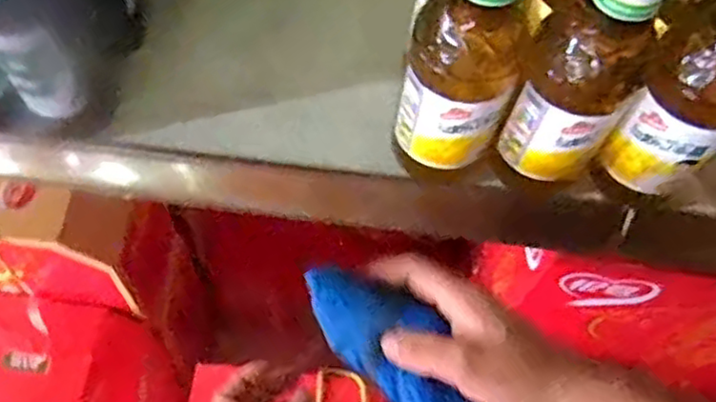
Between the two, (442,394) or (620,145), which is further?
(620,145)

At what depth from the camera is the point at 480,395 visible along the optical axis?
1.297ft

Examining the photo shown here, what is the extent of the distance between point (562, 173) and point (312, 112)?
0.208 m

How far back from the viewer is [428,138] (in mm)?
480

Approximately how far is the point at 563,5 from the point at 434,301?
214 mm

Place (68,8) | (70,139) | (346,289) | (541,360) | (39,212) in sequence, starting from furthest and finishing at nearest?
1. (39,212)
2. (70,139)
3. (68,8)
4. (346,289)
5. (541,360)

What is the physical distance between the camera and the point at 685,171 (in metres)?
0.478

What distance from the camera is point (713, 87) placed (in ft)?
1.385

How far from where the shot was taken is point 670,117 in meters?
0.448

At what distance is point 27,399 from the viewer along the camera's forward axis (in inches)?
26.87

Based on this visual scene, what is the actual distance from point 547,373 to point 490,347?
3.4 cm

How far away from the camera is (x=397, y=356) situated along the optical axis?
0.414 meters

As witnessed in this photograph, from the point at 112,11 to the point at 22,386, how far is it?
412 mm

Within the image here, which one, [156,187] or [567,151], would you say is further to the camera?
[156,187]

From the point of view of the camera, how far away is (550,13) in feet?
1.576

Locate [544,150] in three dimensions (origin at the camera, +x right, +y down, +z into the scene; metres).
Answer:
(0.124, -0.033, 0.477)

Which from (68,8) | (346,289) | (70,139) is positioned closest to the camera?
(346,289)

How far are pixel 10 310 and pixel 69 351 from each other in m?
0.081

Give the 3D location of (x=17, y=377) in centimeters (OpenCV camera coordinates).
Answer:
(-35.8, 18.6, 68.3)

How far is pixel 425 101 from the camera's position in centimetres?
45.3

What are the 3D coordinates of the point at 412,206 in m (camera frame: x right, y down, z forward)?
(0.042, 0.005, 0.554)

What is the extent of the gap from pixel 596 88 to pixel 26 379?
1.999ft

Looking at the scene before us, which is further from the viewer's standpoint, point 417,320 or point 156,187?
point 156,187
